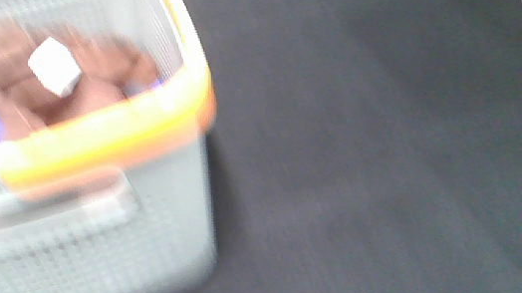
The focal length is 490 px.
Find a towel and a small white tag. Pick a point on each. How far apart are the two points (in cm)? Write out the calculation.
Towel: pixel (14, 78), depth ≈ 47.2 cm
Small white tag: pixel (54, 66), depth ≈ 45.5 cm
Offset across the image ≈ 4.4 cm
Depth offset = 47.2 - 45.5 = 1.7 cm
Total distance = √(offset across the image² + depth offset²) = √(4.4² + 1.7²) = 4.7 cm
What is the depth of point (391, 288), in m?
0.414
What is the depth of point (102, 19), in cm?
60.8
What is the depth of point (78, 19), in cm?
60.3
